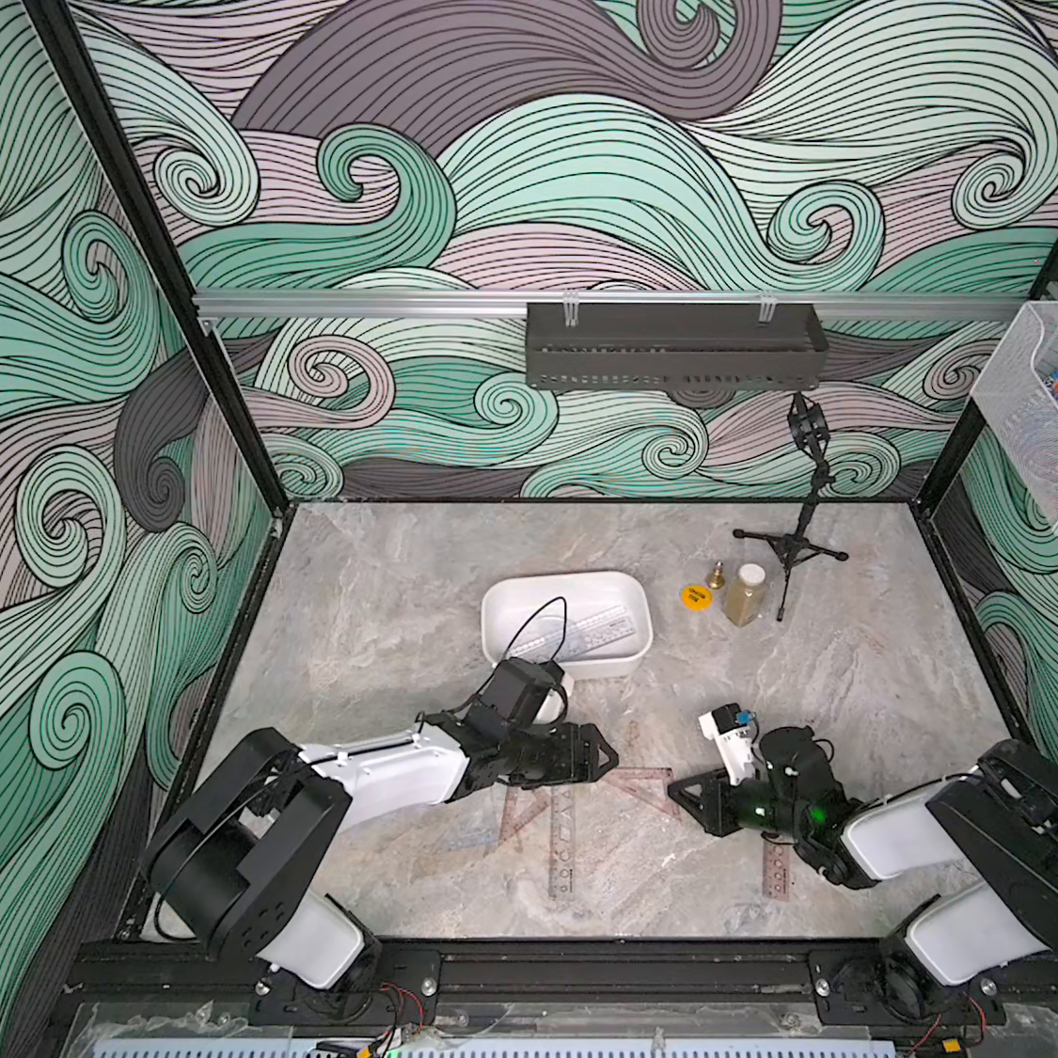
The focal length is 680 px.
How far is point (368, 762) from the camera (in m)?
0.533
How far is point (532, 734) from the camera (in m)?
0.781
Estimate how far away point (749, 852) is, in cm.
84.5
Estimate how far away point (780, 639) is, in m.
1.054
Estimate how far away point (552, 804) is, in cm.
88.2
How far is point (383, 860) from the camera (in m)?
0.837
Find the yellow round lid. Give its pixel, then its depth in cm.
(693, 596), 109.9 cm
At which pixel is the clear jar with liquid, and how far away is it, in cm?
(745, 598), 100.5 cm
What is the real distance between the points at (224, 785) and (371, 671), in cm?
55.4
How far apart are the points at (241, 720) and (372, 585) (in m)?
0.276
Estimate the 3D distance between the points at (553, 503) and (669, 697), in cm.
43.6
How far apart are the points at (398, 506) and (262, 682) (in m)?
0.386
